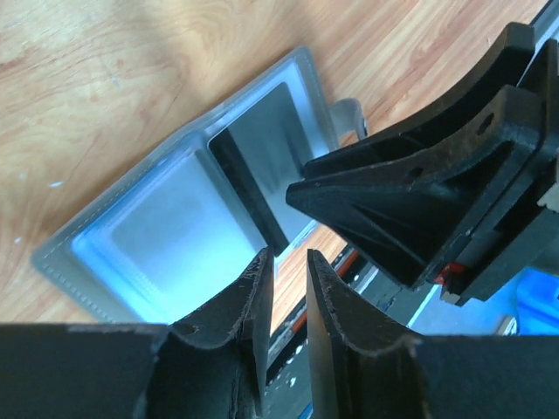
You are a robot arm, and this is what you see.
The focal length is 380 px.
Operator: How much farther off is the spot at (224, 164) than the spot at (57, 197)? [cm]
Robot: 3.3 cm
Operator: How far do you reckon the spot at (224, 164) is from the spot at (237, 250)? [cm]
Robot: 4.8 cm
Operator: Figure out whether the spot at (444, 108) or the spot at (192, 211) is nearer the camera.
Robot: The spot at (444, 108)
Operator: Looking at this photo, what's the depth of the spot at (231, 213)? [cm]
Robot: 19.4 cm
